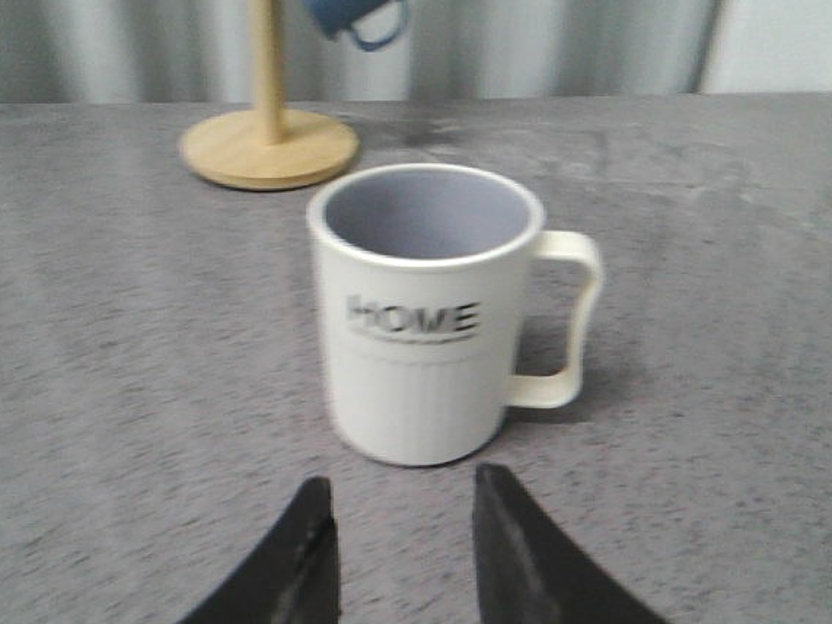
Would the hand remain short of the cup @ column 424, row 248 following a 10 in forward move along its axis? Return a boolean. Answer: false
